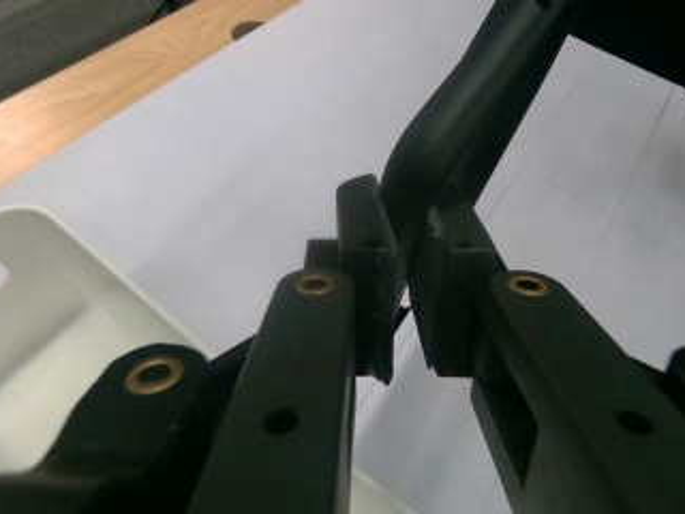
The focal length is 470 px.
(1) What depth would a depth sensor at the camera report for the surface at (202, 401) (cm)?
Solution: About 6.5 cm.
(2) how far apart the surface at (459, 118) and the surface at (202, 401)
Use cm.
Solution: About 7.0 cm.
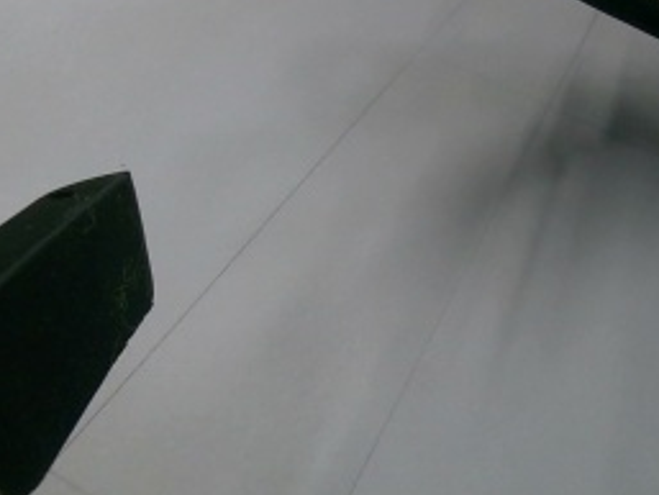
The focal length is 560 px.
(3) What depth would a depth sensor at the camera report for the surface at (370, 375) (cm)?
Solution: About 22.4 cm.
(4) how far apart the surface at (370, 375) and the surface at (75, 232)
Use cm.
Solution: About 16.6 cm.
